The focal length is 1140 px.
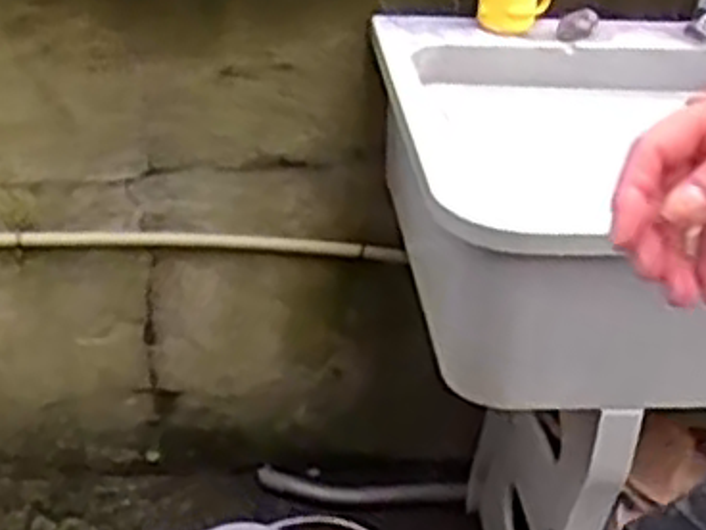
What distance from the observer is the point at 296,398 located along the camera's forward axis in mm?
2006

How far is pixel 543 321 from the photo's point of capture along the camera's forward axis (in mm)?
1171

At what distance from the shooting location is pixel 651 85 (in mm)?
1667

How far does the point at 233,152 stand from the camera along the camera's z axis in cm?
173.6

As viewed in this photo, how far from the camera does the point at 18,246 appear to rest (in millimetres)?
1721

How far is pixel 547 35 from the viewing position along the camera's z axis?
1665 mm

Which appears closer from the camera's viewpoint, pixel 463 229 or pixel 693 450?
pixel 463 229

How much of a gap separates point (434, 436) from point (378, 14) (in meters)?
0.819

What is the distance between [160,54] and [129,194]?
0.231 metres

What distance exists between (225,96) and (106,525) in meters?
0.727

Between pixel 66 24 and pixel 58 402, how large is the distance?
657 mm

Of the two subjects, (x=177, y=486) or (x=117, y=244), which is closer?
(x=117, y=244)

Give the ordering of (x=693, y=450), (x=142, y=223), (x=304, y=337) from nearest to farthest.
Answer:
1. (x=693, y=450)
2. (x=142, y=223)
3. (x=304, y=337)

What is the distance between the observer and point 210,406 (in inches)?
77.42

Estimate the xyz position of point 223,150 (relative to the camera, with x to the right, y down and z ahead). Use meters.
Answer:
(-0.199, -0.175, 1.732)

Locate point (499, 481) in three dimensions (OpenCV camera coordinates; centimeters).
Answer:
(22.8, 33.5, 179.2)

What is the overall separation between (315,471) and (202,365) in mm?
298

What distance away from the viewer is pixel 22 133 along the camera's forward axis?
164.3 centimetres

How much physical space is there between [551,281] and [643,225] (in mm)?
653

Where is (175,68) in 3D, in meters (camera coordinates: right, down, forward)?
(-0.261, -0.290, 1.656)

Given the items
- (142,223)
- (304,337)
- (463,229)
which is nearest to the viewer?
(463,229)

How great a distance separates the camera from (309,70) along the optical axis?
5.515 feet

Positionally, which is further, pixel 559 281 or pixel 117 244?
pixel 117 244
